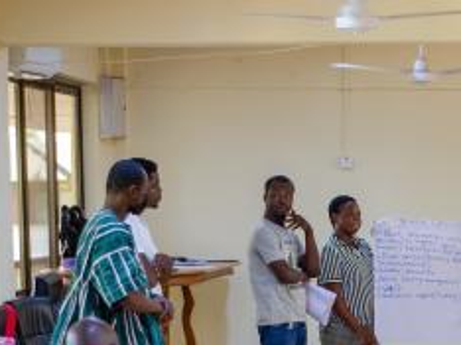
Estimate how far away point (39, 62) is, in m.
9.852
